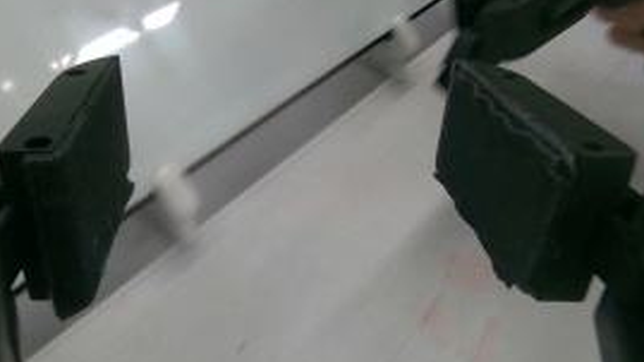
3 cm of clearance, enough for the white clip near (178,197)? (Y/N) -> Y
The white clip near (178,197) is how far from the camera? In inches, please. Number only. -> 8.1
